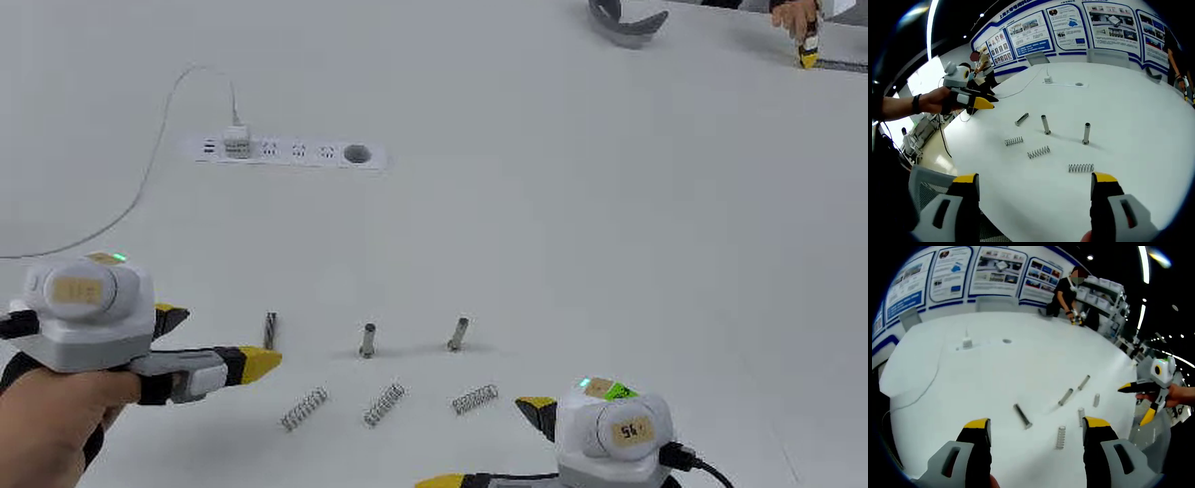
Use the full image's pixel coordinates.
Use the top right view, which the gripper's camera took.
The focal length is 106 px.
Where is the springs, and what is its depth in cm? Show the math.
Position in the image: (1038, 152)
Edges: (1028, 156), (1049, 148)
Apparent size = sqrt((1049 - 1028)^2 + (156 - 148)^2) = 22 px
Actual size ≈ 5.4 cm
Distance = focal length * actual size / apparent size = 106 * 5.4 / 22 = 26.0 cm
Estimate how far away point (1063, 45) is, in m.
1.658
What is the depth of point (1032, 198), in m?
0.167
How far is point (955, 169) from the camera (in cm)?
128.3
